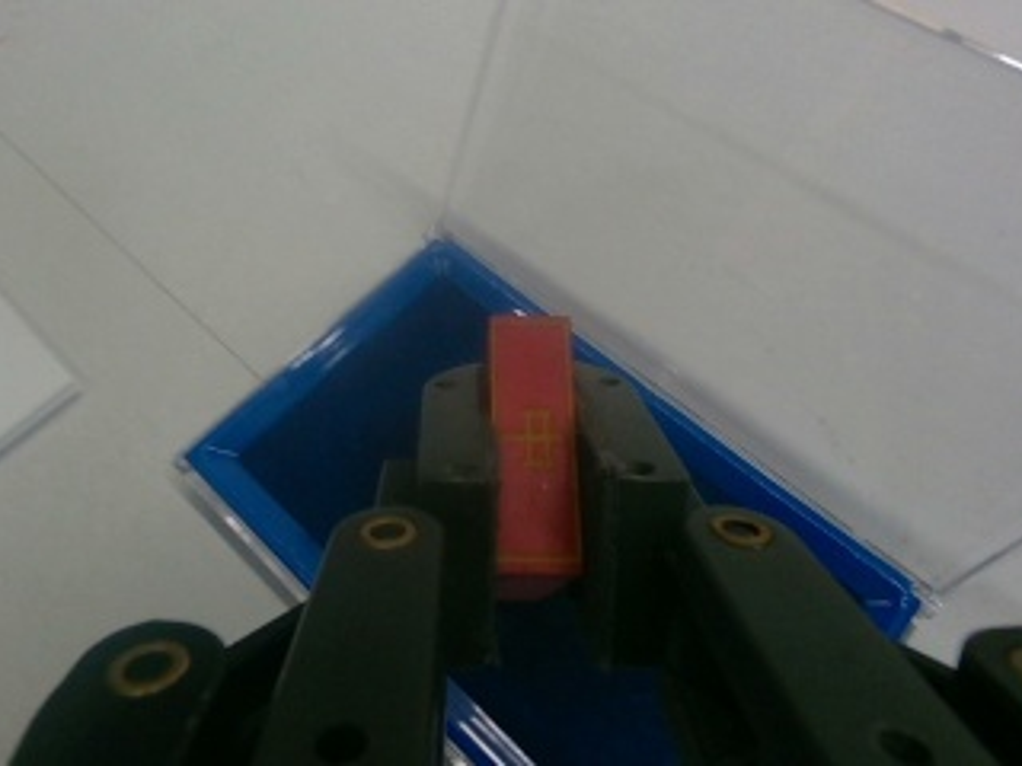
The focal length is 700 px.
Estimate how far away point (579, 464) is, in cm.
8.8
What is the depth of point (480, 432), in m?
0.088
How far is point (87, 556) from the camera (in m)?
0.158
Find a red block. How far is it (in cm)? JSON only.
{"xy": [534, 464], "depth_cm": 9.0}
